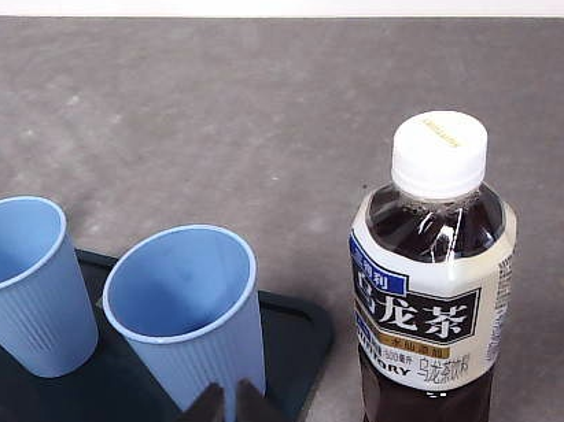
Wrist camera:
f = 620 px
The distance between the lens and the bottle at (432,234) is 8 inches.
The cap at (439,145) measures 1 inch across.
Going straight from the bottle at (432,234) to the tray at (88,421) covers 11 inches.
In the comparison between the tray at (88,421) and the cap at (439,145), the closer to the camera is the cap.
